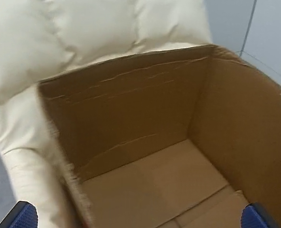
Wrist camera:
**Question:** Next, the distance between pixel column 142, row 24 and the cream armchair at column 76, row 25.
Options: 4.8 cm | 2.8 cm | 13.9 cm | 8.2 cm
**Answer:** 13.9 cm

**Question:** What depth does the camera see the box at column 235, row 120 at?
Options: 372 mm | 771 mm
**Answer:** 372 mm

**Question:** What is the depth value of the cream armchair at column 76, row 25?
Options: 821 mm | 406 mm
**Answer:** 406 mm

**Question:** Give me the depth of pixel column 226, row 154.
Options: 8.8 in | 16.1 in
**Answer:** 16.1 in

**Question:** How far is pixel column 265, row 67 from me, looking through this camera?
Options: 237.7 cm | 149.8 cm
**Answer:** 149.8 cm

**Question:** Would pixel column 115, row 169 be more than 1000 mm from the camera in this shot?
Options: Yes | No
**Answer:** No

